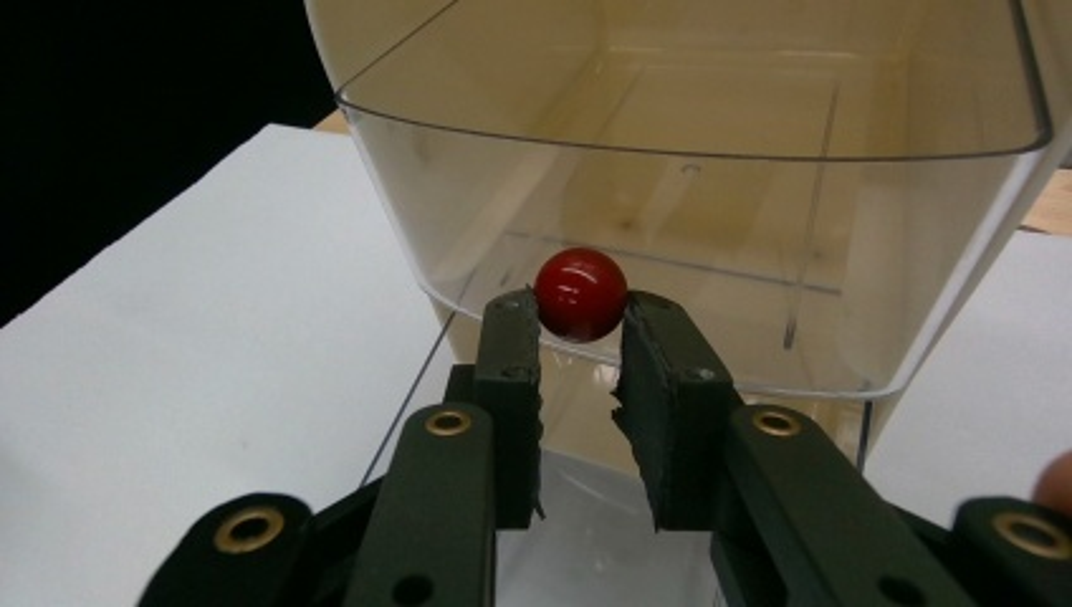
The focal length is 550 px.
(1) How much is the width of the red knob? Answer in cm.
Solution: It measures about 1.8 cm.
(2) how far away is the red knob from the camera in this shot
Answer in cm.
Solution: It's 10.5 cm away.
